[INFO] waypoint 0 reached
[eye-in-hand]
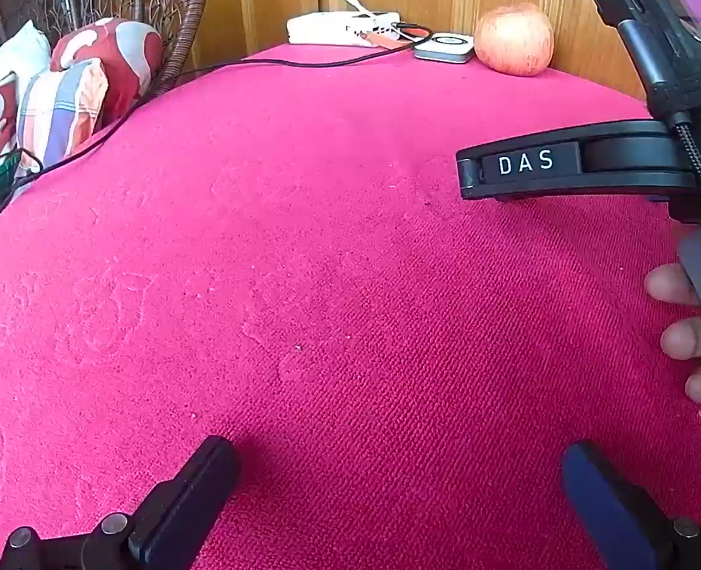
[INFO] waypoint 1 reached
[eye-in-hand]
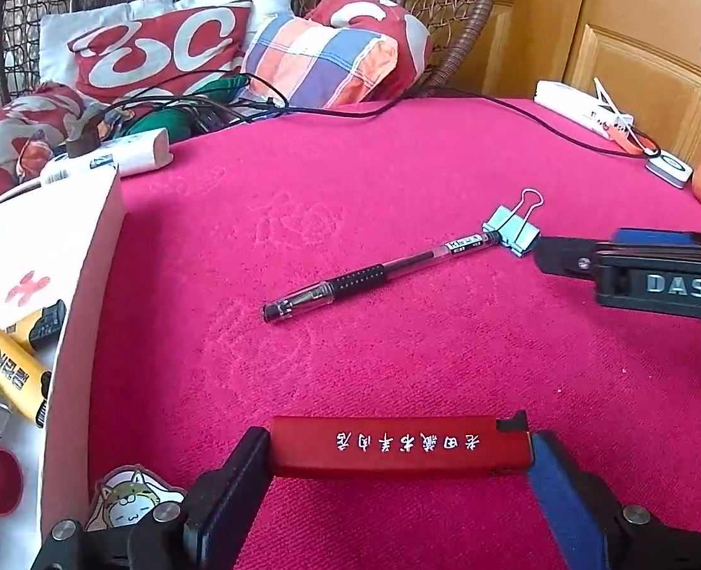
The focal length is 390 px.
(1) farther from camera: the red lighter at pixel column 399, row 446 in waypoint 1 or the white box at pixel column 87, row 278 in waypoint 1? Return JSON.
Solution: {"value": "white box"}
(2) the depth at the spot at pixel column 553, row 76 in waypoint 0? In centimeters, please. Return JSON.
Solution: {"value_cm": 34.1}
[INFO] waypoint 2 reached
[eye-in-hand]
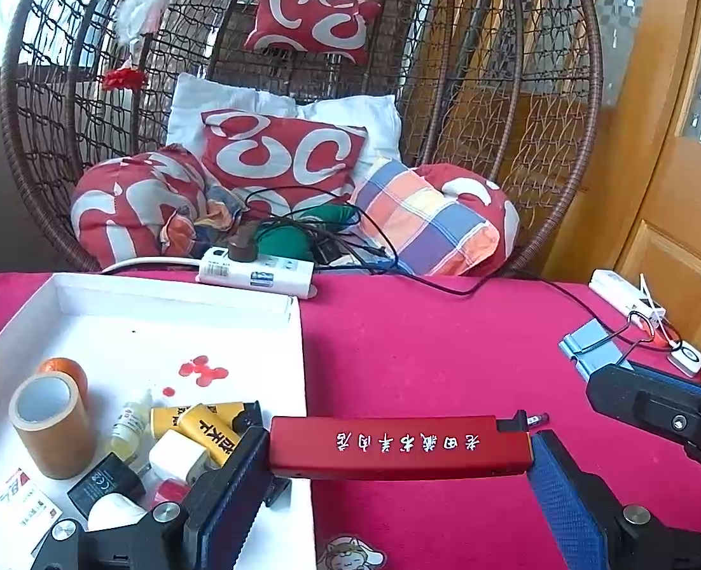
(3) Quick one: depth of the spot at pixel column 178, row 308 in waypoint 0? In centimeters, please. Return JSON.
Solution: {"value_cm": 15.7}
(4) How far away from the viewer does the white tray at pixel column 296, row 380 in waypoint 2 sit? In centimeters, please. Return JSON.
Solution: {"value_cm": 26.2}
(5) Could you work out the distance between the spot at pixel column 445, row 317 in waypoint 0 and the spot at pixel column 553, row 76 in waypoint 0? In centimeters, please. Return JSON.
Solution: {"value_cm": 36.3}
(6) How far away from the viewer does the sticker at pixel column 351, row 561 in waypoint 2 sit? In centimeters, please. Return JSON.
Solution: {"value_cm": 17.1}
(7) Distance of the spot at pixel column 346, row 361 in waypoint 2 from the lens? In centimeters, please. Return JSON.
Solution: {"value_cm": 35.0}
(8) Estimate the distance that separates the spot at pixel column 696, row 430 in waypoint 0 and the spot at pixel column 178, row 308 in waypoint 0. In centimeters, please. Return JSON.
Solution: {"value_cm": 21.3}
